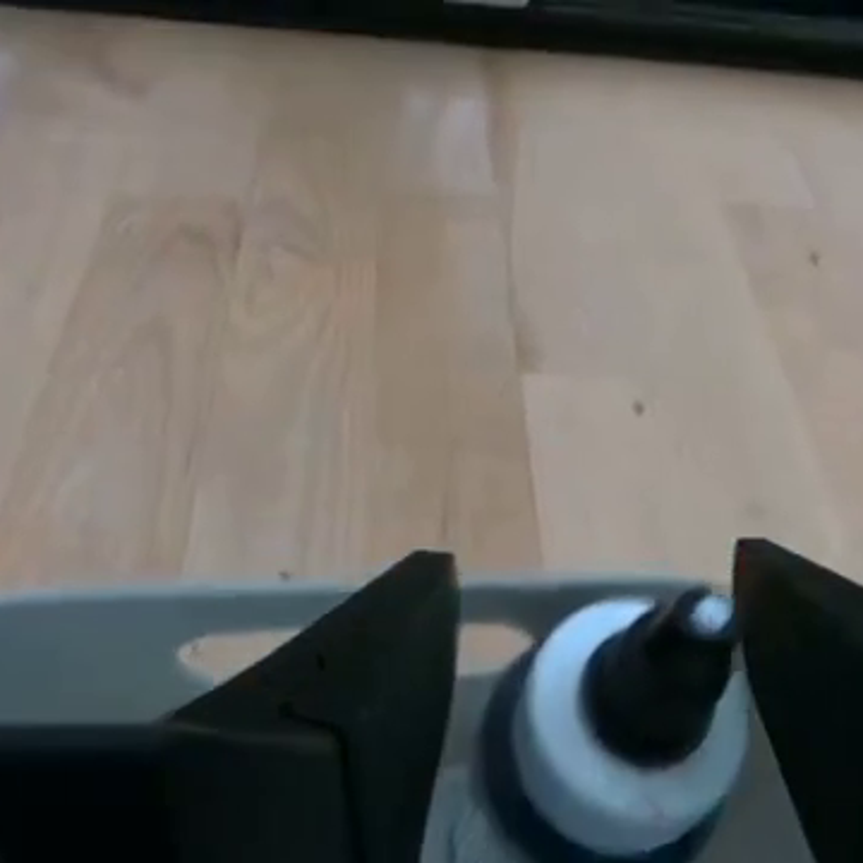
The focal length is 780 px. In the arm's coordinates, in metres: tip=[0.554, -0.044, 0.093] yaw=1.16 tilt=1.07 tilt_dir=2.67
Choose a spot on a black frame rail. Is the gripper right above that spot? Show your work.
Black frame rail: at (859, 39)
Spot straight below the gripper: (522, 774)
Gap right in the image ~ 0.168 m
Gap up in the image ~ 0.360 m
Image right, in the arm's axes = (cos(yaw), sin(yaw)) = (cos(1.16), sin(1.16)) = (0.399, 0.917)
Image up, in the arm's axes = (-sin(yaw), cos(yaw)) = (-0.917, 0.399)
Move = gap right * image right + gap up * image up = 0.168 * (0.399, 0.917) + 0.360 * (-0.917, 0.399) = (-0.263, 0.298) m
Goal = tip + move = (0.554, -0.044) + (-0.263, 0.298) = (0.291, 0.254) m
Distance to move = sqrt((-0.263)**2 + 0.298**2) = 0.397 m
Lined up (within 0.02 m)? 0.397 >= 0.02, so no
